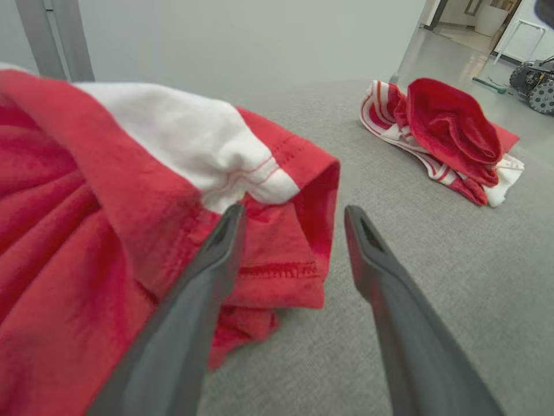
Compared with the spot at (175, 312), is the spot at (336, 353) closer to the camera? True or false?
False.
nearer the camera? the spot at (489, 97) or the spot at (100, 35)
The spot at (100, 35).
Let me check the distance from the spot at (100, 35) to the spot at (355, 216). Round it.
57 cm.
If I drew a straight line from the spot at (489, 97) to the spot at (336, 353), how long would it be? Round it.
263 cm.
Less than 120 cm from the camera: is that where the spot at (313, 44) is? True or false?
True.
